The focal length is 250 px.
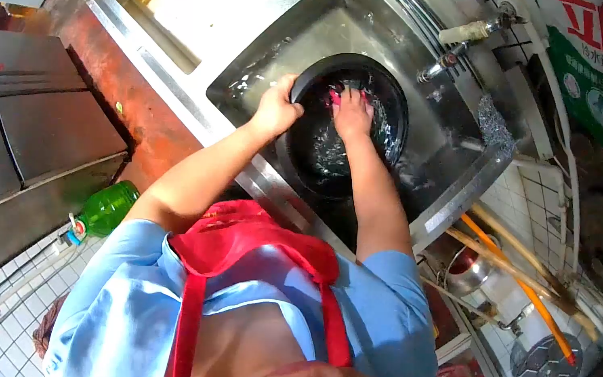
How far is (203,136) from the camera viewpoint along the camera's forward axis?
18.41 inches

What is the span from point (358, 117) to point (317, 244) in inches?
12.53

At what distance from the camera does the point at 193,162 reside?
0.30 metres

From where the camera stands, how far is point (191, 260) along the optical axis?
0.21 m

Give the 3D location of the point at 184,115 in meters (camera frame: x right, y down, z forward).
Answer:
(-0.239, -0.147, 0.451)

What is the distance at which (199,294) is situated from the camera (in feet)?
0.60

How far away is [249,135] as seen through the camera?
0.35m

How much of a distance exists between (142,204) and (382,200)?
345 millimetres

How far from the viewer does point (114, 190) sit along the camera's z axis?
112.8 centimetres

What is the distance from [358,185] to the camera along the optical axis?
0.44 meters

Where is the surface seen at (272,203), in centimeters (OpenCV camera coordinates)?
(-5.8, 3.0, 49.2)

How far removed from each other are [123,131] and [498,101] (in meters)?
1.68

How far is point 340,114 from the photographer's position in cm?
52.6

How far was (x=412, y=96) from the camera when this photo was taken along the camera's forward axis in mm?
545

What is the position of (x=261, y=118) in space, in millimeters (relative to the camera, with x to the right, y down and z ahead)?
(-60, -106, 365)
